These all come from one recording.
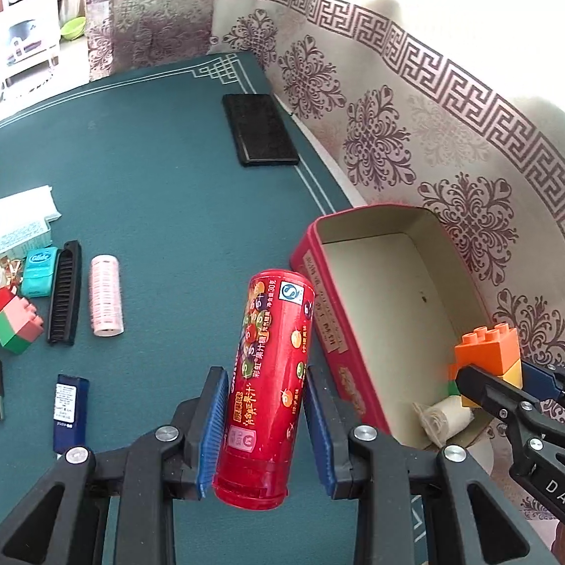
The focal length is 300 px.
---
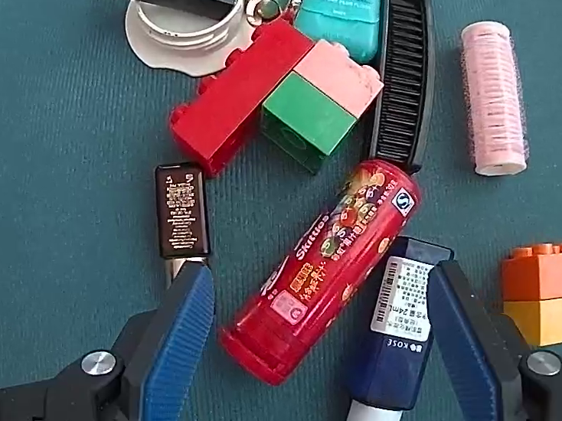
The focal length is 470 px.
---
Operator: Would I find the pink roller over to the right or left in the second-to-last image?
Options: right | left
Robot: left
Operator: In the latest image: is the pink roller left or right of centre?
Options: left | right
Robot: right
